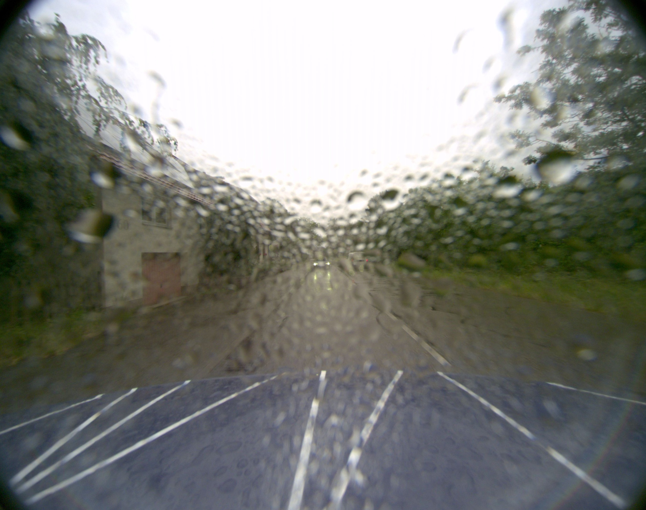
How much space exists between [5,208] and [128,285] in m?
3.48

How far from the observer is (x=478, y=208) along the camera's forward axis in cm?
1237

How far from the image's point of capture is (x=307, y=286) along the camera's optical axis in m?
12.5

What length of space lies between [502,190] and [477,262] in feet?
12.4

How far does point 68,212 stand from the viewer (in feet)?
14.7

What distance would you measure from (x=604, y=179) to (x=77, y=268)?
16224 mm

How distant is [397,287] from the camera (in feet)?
35.9

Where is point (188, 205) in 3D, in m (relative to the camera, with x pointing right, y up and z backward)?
(-5.67, 2.19, -9.48)

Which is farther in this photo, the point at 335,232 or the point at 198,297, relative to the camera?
the point at 335,232

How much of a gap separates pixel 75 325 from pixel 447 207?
18.6 meters

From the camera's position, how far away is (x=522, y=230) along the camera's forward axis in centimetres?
1091

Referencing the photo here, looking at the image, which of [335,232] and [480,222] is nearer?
[480,222]

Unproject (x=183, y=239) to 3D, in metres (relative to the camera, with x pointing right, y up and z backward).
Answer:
(-5.95, 0.77, -9.57)

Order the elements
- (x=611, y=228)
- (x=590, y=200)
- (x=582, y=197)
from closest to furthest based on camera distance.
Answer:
(x=611, y=228), (x=590, y=200), (x=582, y=197)

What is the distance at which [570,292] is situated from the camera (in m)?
6.49

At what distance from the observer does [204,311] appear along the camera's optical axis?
7.04 m

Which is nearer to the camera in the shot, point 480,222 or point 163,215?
point 163,215

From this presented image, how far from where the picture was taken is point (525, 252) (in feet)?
32.7

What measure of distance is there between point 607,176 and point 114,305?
15.9 metres

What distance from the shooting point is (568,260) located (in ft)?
27.7

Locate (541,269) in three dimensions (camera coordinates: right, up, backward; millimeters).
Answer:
(9347, -525, -9755)

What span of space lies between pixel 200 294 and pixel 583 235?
1547 centimetres

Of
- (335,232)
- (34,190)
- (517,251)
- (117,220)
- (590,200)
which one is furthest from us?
(335,232)
